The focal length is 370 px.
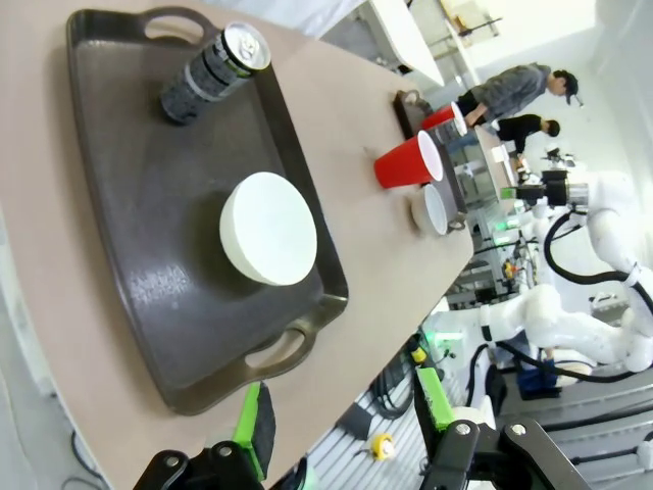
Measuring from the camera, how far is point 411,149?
0.62m

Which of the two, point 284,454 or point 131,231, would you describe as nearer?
point 131,231

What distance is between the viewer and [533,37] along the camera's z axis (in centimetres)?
277.1

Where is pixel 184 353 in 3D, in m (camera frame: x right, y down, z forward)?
(-0.124, 0.093, 0.318)

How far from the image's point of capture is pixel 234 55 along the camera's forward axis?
0.862 feet

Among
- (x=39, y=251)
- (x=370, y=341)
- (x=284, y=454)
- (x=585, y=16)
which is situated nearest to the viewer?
(x=39, y=251)

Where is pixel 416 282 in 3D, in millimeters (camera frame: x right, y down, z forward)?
(214, 64, 788)

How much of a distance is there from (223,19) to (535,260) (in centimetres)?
339.4

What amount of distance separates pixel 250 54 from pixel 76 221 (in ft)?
0.66

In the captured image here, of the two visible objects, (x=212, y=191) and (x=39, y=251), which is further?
(x=212, y=191)

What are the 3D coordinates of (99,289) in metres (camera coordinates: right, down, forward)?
(-0.179, 0.030, 0.266)

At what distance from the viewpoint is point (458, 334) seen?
1.13 meters

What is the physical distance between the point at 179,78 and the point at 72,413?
0.30m

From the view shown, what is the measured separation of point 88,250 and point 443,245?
0.92 metres

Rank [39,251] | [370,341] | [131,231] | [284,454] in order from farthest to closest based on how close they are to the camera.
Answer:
1. [370,341]
2. [284,454]
3. [131,231]
4. [39,251]

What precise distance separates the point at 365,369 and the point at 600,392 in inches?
156.73

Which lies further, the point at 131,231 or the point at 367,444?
the point at 367,444

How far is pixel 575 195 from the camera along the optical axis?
0.66 metres

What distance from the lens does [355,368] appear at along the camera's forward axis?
21.21 inches

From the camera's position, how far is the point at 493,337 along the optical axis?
1.05 meters

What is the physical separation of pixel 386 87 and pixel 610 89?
3.79 metres

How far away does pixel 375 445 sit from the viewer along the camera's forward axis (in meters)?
0.76

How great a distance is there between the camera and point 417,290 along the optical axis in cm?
78.6
